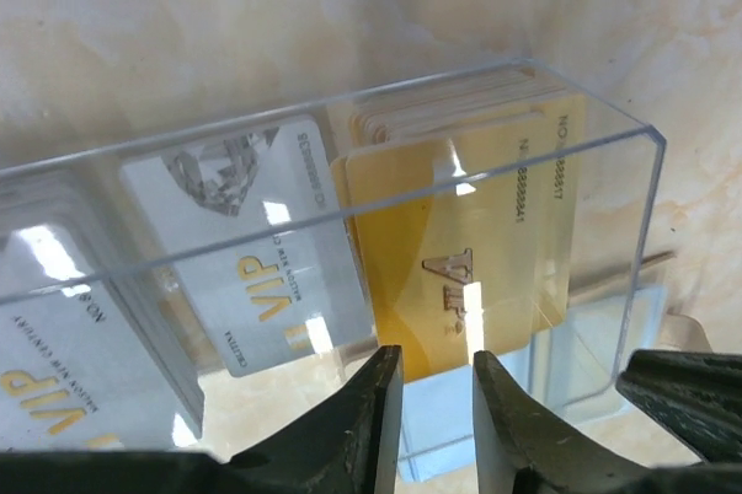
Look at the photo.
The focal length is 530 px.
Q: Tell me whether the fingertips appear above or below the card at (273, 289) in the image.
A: Below.
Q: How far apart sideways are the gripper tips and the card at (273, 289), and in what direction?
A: Left 5.3 cm.
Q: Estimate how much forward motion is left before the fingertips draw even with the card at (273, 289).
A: 3.4 cm.
